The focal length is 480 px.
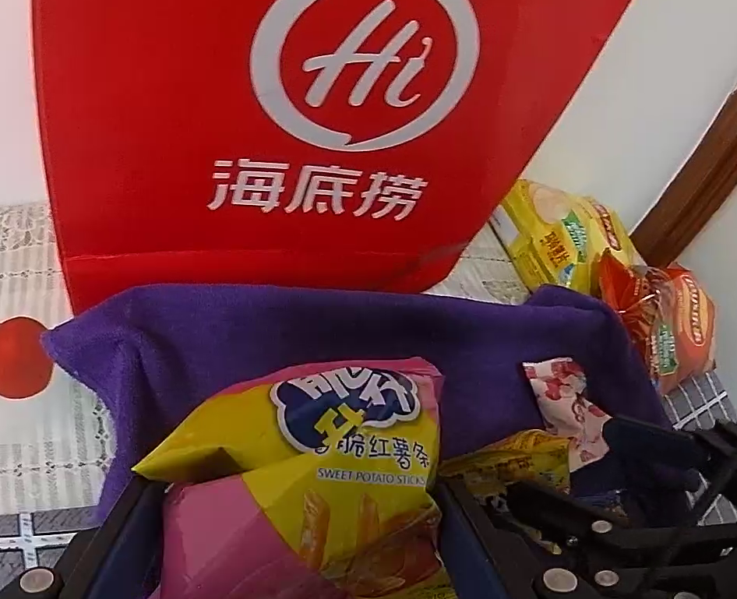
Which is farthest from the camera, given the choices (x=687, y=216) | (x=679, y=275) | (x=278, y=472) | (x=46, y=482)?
(x=687, y=216)

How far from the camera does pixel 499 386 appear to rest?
0.278m

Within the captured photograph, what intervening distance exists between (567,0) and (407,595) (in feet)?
0.711

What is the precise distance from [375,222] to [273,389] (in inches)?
5.42

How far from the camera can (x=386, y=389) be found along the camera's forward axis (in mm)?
112

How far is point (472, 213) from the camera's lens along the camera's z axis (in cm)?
25.1

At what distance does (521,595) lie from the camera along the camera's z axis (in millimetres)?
68

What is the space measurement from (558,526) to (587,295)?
0.722 feet

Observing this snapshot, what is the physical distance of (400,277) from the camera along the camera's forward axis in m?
0.272

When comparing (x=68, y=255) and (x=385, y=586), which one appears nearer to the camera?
(x=385, y=586)

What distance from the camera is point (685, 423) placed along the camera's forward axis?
35.7 centimetres

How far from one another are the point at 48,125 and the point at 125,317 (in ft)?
0.291

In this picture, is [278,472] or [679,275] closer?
[278,472]

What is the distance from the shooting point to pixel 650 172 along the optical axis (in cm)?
52.1

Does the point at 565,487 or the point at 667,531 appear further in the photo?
the point at 565,487

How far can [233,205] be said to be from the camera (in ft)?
0.633

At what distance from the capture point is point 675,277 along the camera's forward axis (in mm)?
366

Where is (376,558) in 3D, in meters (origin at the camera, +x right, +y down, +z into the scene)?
(0.003, 0.059, 0.099)

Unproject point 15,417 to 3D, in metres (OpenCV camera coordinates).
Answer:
(-0.159, 0.050, 0.170)

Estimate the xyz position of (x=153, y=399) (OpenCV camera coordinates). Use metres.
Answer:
(-0.088, 0.041, 0.180)

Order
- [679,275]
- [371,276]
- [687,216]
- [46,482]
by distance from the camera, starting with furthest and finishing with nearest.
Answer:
[687,216]
[679,275]
[371,276]
[46,482]

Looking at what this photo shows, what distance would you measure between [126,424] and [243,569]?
0.330ft

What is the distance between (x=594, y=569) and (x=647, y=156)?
524 mm
